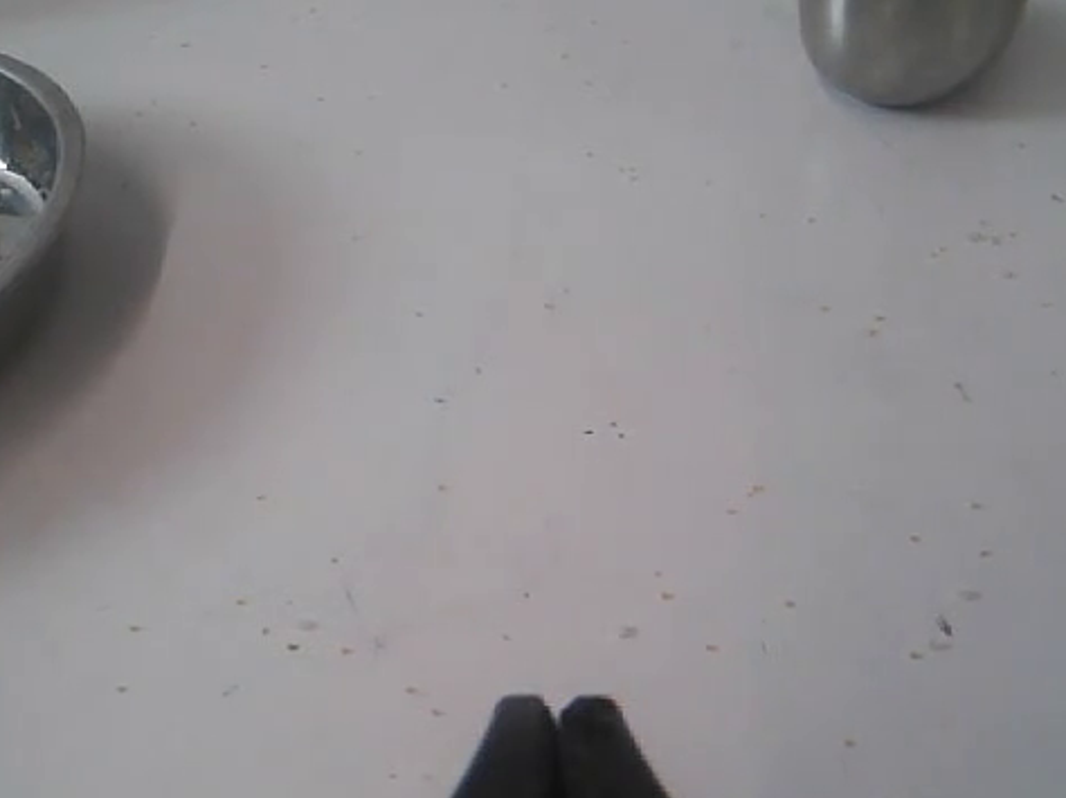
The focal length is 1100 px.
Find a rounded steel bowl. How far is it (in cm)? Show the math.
Position in the image: (887, 48)
Edge pixels: (808, 50), (1001, 50)
Size in pixels = 1001 − 808 = 193 px
Real size ≈ 5.7 cm
Depth = focal length × real size / size in pixels = 1100 × 5.7 / 193 = 32.5 cm
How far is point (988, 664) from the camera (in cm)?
21.5
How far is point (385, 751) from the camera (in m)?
0.215
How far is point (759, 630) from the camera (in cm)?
22.5
